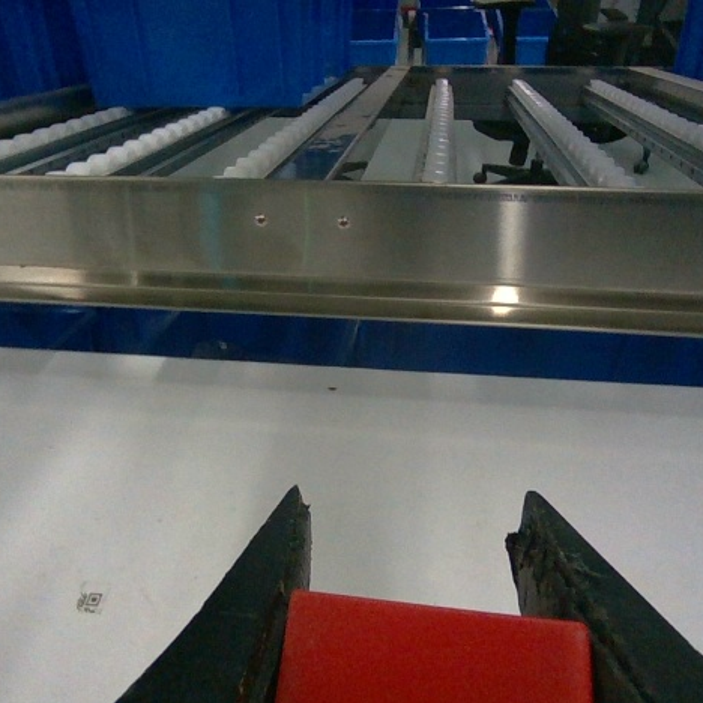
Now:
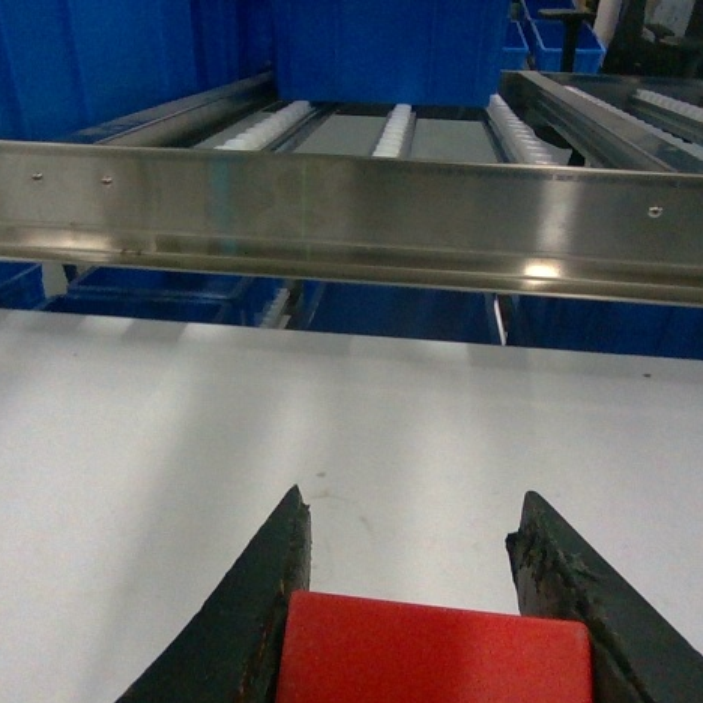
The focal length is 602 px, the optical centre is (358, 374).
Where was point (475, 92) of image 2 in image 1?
[286, 92]
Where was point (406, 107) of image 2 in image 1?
[217, 109]
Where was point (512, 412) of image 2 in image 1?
[169, 427]
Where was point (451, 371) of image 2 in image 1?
[133, 384]
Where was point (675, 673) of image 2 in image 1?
on the gripper
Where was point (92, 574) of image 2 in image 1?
out of view
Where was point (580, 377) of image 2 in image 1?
[262, 389]
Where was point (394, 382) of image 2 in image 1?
[69, 396]
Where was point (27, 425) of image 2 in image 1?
out of view
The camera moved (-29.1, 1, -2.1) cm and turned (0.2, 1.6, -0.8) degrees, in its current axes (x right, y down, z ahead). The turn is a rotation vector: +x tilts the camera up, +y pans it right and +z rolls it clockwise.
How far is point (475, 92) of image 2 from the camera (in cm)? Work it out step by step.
Match in image 1: (286, 92)
Lens distortion: small
With the camera's turn undone = (286, 92) rotated by (-0.2, -1.6, 0.8) degrees = (273, 92)
Parallax in x = 273 - 475 = -202 px
Pixels from centre = 273 - 358 = -85 px
Depth = (focal length * move right - pixels from centre * move ahead) / parallax = (602 * (-29.1) - (-85) * (-2.1)) / (-202) = (-17518.2 - 178.5) / (-202) = -17696.7 / (-202) = 87.6 cm
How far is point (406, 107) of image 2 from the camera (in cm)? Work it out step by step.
Match in image 1: (217, 109)
Lens distortion: small
With the camera's turn undone = (217, 109) rotated by (-0.2, -1.6, 0.8) degrees = (203, 108)
Parallax in x = 203 - 406 = -203 px
Pixels from centre = 203 - 358 = -155 px
Depth = (focal length * move right - pixels from centre * move ahead) / parallax = (602 * (-29.1) - (-155) * (-2.1)) / (-203) = (-17518.2 - 325.5) / (-203) = -17843.7 / (-203) = 87.9 cm
